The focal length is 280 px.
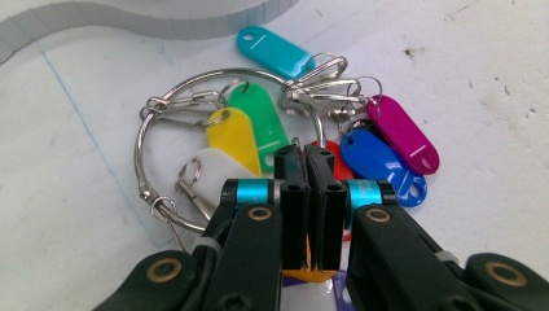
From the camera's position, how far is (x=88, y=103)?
0.471 feet

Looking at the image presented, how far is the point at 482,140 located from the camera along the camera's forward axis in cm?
14.8

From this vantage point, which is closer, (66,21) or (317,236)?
(317,236)

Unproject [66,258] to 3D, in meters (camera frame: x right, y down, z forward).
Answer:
(-0.090, 0.045, 0.121)

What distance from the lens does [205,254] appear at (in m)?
0.064

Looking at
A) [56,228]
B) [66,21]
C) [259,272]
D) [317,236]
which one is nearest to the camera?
[259,272]

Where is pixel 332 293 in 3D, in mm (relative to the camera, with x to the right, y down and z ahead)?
(25, 60, 121)

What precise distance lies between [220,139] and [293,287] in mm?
74

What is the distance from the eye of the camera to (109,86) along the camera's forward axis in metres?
0.147

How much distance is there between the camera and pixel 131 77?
0.490 feet

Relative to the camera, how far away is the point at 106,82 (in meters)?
0.148

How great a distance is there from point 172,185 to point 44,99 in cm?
8.3

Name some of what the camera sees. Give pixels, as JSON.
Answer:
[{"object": "orange tag", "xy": [304, 272]}, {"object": "large metal ring", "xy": [194, 80]}]

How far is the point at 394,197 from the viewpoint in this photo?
0.268 feet

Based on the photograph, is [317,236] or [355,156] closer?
[317,236]

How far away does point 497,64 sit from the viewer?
0.164m

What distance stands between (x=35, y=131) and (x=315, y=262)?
14.7 cm

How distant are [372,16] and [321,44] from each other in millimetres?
39
